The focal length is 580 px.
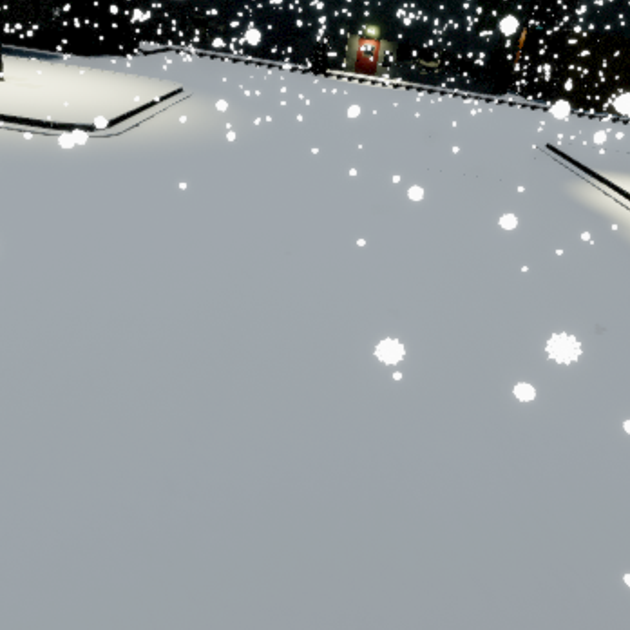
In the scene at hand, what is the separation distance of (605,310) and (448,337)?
3.48 meters

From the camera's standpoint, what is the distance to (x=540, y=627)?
4.26m

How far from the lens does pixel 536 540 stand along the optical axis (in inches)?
196

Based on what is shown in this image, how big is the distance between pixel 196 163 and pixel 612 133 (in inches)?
1114

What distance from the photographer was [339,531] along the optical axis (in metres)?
4.81

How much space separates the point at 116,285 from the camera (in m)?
8.15

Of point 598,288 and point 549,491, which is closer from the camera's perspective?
point 549,491

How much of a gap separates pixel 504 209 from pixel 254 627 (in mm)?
12737

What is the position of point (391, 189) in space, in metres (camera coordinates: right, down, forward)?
(2.01, -3.26, 14.77)

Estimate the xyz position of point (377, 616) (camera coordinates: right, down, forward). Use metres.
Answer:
(0.46, 2.15, 4.19)

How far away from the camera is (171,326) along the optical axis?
7351 mm

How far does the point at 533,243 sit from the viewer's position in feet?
40.5

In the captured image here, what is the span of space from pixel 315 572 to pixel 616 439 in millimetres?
3964

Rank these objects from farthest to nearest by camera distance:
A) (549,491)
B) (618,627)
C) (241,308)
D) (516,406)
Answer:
1. (241,308)
2. (516,406)
3. (549,491)
4. (618,627)

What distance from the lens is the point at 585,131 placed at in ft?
104

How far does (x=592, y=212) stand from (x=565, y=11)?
34152 millimetres

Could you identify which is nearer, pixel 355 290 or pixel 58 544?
pixel 58 544

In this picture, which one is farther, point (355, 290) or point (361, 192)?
point (361, 192)

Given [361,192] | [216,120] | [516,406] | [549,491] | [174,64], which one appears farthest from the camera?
[174,64]

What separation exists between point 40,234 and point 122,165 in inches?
179

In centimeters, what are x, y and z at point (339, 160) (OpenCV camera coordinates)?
(75, -457, 1687)

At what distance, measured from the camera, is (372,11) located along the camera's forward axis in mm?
38484

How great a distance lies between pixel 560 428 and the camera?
647 centimetres
